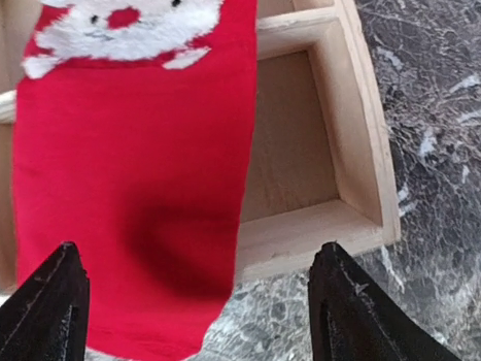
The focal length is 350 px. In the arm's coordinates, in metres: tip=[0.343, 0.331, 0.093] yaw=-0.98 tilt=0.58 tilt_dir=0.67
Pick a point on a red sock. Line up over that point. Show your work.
Red sock: at (137, 94)
Where the gripper would land: (205, 241)
Error right in the picture ≈ -0.019 m
Error up in the picture ≈ 0.042 m
Picture right, in the arm's axes = (cos(yaw), sin(yaw)) = (cos(-0.98), sin(-0.98)) = (0.557, -0.830)
Picture up, in the arm's axes = (-sin(yaw), cos(yaw)) = (0.830, 0.557)
Move = error right × picture right + error up × picture up = -0.019 × (0.557, -0.830) + 0.042 × (0.830, 0.557) = (0.024, 0.039) m
Goal = tip + move = (0.343, 0.331) + (0.024, 0.039) = (0.367, 0.370) m
Distance to move = √(0.024² + 0.039²) = 0.046 m
Lined up before moving (within 0.02 m)? 0.046 ≥ 0.02, so no
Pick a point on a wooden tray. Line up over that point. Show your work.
Wooden tray: at (320, 176)
Where the gripper would land: (205, 241)
Error right in the picture ≈ 0.051 m
Error up in the picture ≈ 0.012 m
Picture right, in the arm's axes = (cos(yaw), sin(yaw)) = (cos(-0.98), sin(-0.98)) = (0.557, -0.830)
Picture up, in the arm's axes = (-sin(yaw), cos(yaw)) = (0.830, 0.557)
Move = error right × picture right + error up × picture up = 0.051 × (0.557, -0.830) + 0.012 × (0.830, 0.557) = (0.038, -0.036) m
Goal = tip + move = (0.343, 0.331) + (0.038, -0.036) = (0.381, 0.295) m
Distance to move = √(0.038² + (-0.036)²) = 0.052 m
Lined up before moving (within 0.02 m)? 0.052 ≥ 0.02, so no
